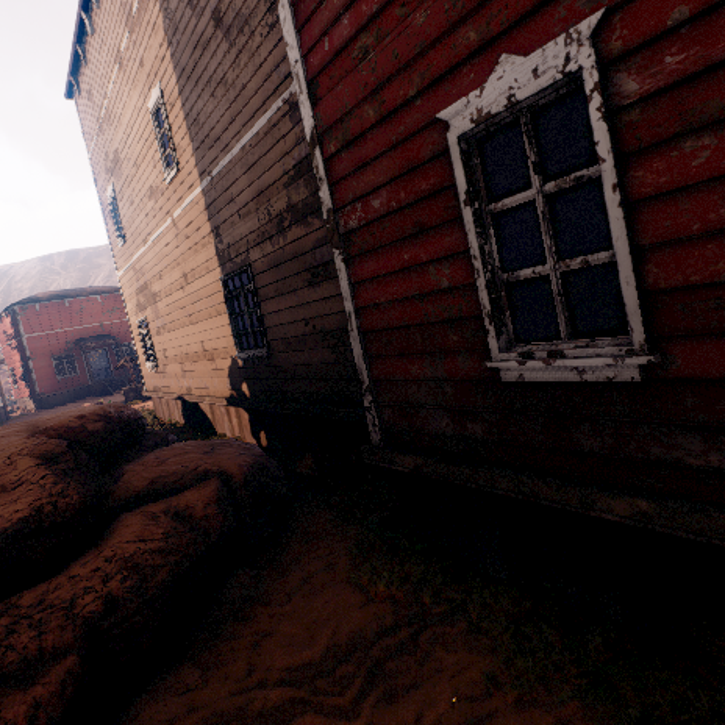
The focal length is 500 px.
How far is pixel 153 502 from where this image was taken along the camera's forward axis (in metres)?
4.98

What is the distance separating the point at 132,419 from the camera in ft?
23.0

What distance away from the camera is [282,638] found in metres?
3.82

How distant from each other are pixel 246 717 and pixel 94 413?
4606 millimetres

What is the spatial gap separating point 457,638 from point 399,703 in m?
0.61

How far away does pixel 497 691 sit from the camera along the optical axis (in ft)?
9.67

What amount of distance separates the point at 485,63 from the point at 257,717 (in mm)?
4083

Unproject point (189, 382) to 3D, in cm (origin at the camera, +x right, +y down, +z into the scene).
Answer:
(-432, 46, 1239)

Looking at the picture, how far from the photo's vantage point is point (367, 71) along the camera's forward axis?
3497 millimetres

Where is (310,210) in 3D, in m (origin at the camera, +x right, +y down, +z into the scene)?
(-0.66, -1.93, 6.19)

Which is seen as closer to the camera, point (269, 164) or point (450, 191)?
point (450, 191)

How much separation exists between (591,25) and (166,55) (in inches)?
355

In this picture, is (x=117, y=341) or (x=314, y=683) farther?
(x=117, y=341)

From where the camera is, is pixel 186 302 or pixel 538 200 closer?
pixel 538 200

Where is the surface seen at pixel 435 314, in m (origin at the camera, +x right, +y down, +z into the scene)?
(0.51, -0.35, 3.56)

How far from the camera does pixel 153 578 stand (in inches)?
149

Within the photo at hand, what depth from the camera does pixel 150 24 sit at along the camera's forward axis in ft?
29.7

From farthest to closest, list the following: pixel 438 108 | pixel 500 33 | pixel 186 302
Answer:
pixel 186 302
pixel 438 108
pixel 500 33

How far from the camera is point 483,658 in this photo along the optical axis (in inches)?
126

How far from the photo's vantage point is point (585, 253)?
639 centimetres

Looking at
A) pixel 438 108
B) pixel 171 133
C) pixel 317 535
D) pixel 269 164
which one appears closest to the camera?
pixel 438 108

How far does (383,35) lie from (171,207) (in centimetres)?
841

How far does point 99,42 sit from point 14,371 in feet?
102
